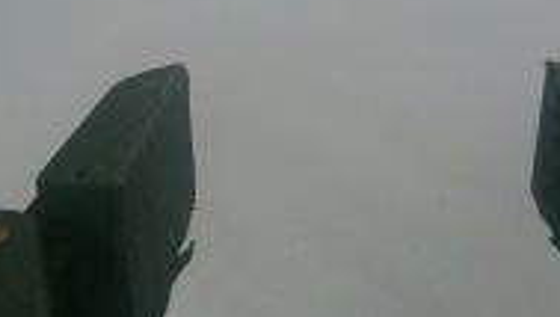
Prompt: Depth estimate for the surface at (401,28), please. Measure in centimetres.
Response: I'd say 25.3 cm.

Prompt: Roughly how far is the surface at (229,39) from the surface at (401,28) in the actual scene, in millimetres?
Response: About 69 mm apart.

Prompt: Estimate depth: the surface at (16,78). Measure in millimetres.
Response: It's roughly 254 mm from the lens.

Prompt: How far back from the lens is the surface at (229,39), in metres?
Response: Roughly 0.257 m.

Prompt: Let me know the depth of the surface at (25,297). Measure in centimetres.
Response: The surface at (25,297) sits about 6.3 cm away.

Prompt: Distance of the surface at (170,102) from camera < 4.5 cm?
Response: No

